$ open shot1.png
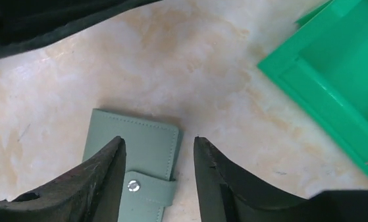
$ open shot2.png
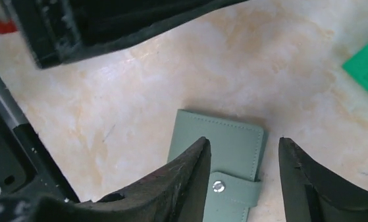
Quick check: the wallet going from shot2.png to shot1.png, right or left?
left

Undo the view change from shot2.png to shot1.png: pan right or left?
left

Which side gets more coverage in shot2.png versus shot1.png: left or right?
left

